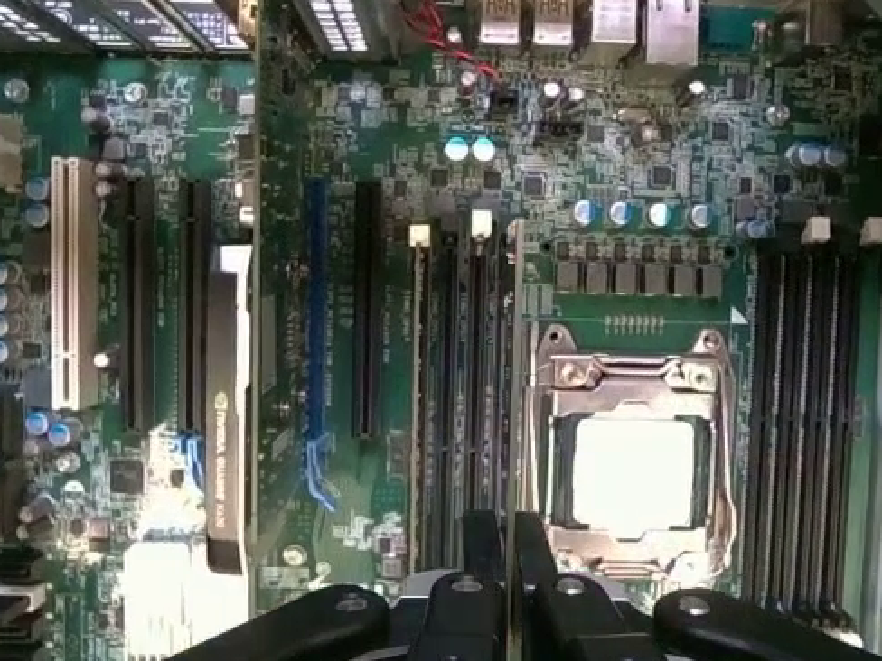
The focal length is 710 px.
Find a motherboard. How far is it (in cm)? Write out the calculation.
Location: (512, 284)
Edges: (4, 382), (875, 320)
Size in the image = sqrt((875 - 4)**2 + (382 - 320)**2) = 873 px
True size ~ 31.6 cm
Distance from the camera = focal length * true size / size in the image = 710 * 31.6 / 873 = 25.7 cm
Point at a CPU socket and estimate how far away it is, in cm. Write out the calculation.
Location: (628, 434)
Edges: (631, 354), (631, 578)
Size in the image = 578 - 354 = 224 px
True size ~ 8.1 cm
Distance from the camera = focal length * true size / size in the image = 710 * 8.1 / 224 = 25.7 cm
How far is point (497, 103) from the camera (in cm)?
23.7
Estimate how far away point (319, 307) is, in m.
0.254
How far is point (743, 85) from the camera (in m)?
0.253
